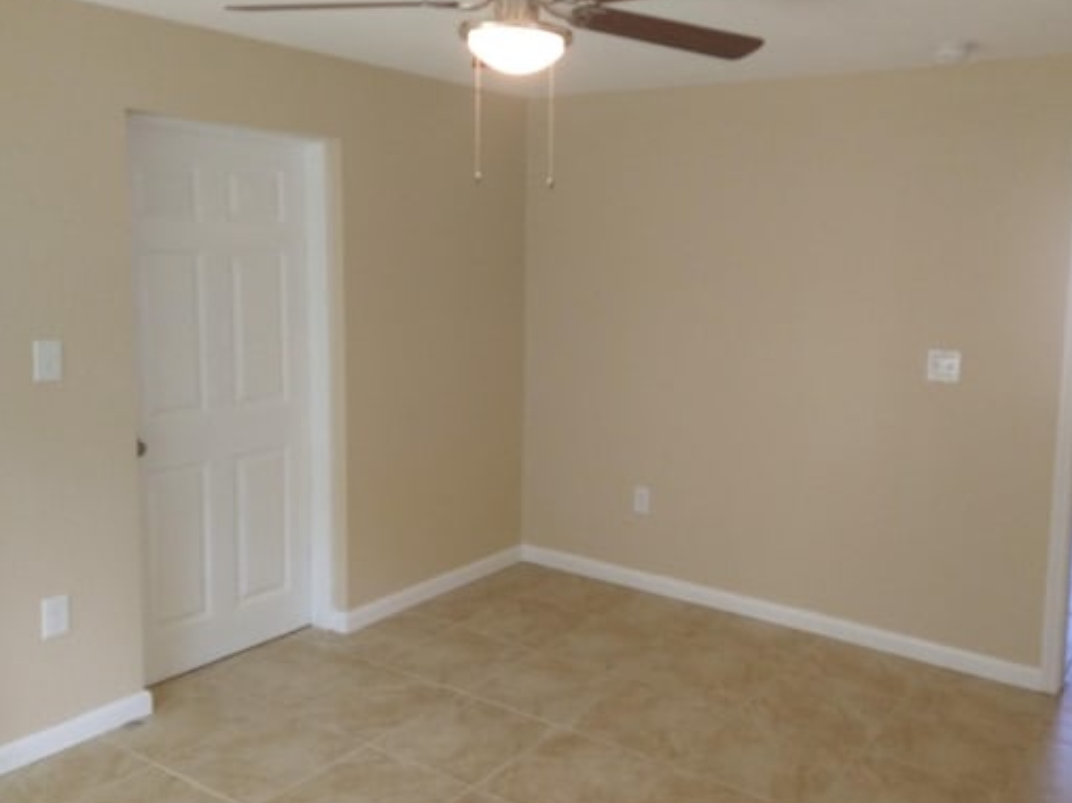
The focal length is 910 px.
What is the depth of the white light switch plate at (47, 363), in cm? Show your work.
Endpoints: (47, 339), (47, 382)
True size ≈ 13.4 cm
Apparent size = 382 - 339 = 43 px
Depth = focal length × true size / apparent size = 910 × 13.4 / 43 = 283.6 cm
